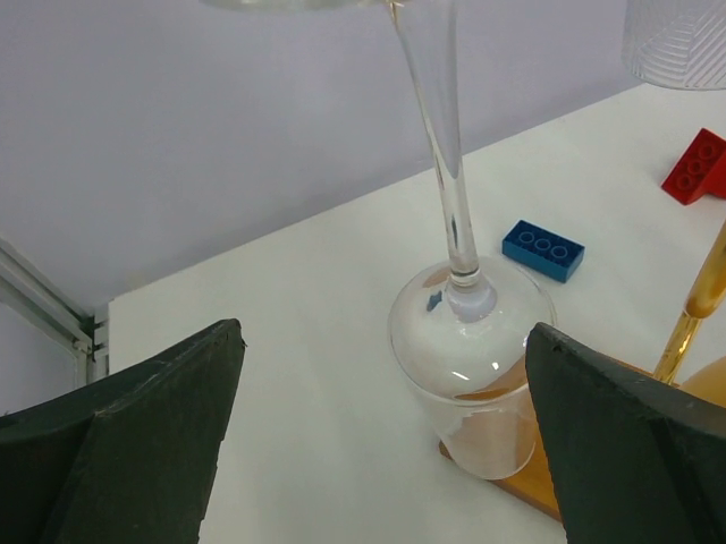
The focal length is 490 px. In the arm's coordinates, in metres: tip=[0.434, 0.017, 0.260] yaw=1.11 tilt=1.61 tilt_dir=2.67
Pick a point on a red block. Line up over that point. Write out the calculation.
Red block: at (709, 172)
Spot straight below the gripper: (456, 538)
Offset right in the picture ≈ 0.263 m
Offset up in the picture ≈ 0.279 m
Picture right, in the arm's axes = (cos(yaw), sin(yaw)) = (cos(1.11), sin(1.11)) = (0.445, 0.896)
Picture up, in the arm's axes = (-sin(yaw), cos(yaw)) = (-0.896, 0.445)
Move = offset right × picture right + offset up × picture up = 0.263 × (0.445, 0.896) + 0.279 × (-0.896, 0.445) = (-0.133, 0.360) m
Target = tip + move = (0.434, 0.017) + (-0.133, 0.360) = (0.301, 0.377) m
Length of the move = √((-0.133)² + 0.360²) = 0.384 m
Lined up before the move (within 0.02 m)? 0.384 ≥ 0.02, so no
